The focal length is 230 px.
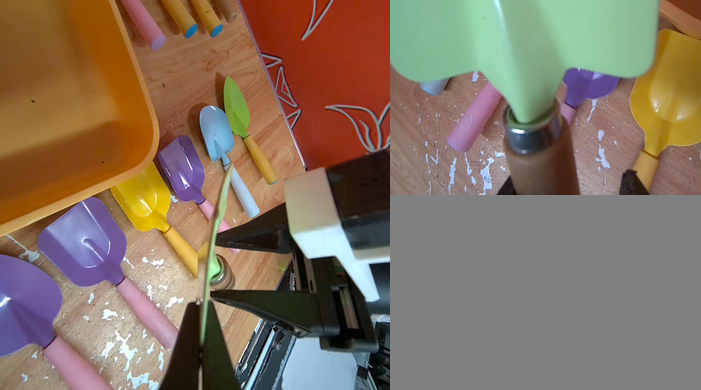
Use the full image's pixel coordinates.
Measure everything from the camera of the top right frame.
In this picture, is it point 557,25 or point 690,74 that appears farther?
point 690,74

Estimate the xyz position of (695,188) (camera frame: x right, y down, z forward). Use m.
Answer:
(0.128, 0.070, 0.197)

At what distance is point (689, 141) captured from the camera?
192mm

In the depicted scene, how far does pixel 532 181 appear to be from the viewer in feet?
0.248

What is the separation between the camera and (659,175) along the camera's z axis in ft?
0.686

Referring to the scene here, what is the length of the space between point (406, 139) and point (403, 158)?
22 millimetres

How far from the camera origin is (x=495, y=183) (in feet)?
0.925

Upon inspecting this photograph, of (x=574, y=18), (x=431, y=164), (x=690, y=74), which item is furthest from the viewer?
(x=431, y=164)

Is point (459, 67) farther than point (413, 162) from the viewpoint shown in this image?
No

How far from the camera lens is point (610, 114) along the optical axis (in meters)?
0.227

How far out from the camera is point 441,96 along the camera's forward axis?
1.053 feet

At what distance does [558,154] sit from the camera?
7.2 cm

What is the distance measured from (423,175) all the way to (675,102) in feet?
1.003

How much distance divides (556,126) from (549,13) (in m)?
0.031

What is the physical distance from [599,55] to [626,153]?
18.6 cm

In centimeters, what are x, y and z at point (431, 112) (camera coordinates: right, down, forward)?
(-14.5, 1.4, 32.7)

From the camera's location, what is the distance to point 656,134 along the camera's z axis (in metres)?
0.203
